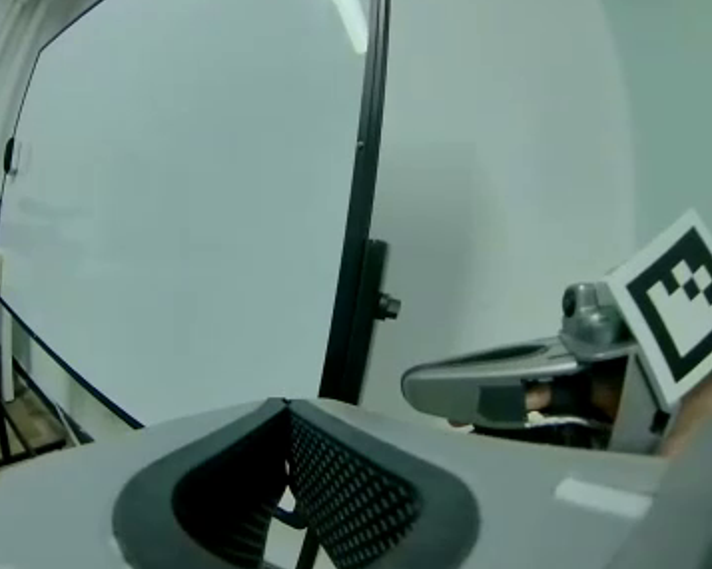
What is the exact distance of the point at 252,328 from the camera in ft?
1.17

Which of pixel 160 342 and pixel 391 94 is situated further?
pixel 391 94

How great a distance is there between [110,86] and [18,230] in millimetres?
513

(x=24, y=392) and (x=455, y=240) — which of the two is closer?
(x=455, y=240)

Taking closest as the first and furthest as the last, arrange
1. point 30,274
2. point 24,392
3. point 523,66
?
point 30,274
point 523,66
point 24,392

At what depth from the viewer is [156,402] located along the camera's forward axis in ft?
1.31

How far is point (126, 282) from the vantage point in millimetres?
408

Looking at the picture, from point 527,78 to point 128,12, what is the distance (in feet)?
3.22

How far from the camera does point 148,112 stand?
39.1 centimetres

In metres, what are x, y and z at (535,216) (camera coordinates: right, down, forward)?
(0.409, -0.144, 0.647)

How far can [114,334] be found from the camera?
419 mm

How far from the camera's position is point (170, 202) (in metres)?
0.38

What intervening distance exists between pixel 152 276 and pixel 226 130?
0.25 meters

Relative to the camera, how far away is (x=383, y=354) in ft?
2.37

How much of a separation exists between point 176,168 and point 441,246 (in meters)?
0.56

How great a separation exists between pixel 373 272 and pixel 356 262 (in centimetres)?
2.1

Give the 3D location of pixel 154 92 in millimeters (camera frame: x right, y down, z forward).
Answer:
(-341, -340, 388)

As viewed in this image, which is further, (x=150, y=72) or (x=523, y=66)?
(x=523, y=66)

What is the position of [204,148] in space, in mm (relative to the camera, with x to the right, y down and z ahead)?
(-213, -197, 368)

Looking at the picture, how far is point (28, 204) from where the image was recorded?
0.48 meters

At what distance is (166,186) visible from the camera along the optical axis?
38.5 centimetres

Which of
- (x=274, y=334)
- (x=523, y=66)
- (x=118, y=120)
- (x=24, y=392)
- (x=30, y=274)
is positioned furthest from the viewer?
(x=24, y=392)

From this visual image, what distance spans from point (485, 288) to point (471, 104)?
17.17 inches
